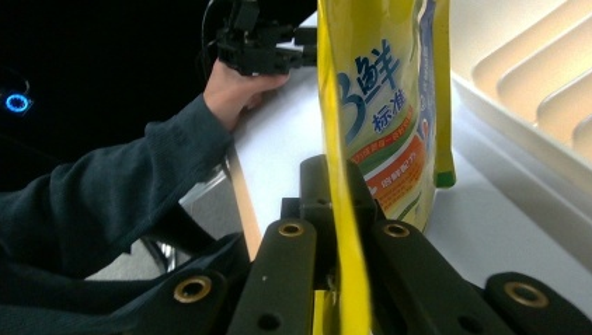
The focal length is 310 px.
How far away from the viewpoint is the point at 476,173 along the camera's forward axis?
22.6cm

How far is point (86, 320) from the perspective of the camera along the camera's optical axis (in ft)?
1.100

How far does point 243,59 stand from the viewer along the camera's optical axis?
13.62 inches

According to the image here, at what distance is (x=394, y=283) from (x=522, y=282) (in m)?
0.023

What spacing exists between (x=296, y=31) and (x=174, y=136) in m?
0.207

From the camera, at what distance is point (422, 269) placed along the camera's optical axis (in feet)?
0.197

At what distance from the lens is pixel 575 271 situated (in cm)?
17.1

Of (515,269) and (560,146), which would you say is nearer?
(560,146)

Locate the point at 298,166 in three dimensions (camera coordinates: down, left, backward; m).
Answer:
(-0.002, -0.002, -0.331)

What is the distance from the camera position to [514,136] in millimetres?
208

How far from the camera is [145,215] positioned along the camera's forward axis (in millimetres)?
415

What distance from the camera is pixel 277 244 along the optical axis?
6.9cm

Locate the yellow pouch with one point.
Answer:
(378, 105)

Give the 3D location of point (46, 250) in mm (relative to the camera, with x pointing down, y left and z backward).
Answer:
(107, 322, -390)

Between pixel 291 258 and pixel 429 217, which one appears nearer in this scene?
pixel 291 258

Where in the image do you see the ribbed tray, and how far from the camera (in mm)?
(539,91), 205 mm

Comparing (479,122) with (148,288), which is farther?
(148,288)

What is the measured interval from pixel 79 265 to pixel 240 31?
37.2cm

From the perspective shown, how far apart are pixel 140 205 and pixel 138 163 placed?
5.9 centimetres
